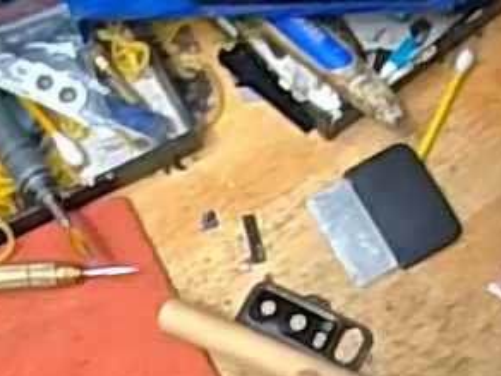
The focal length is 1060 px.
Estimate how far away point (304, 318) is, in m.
0.344
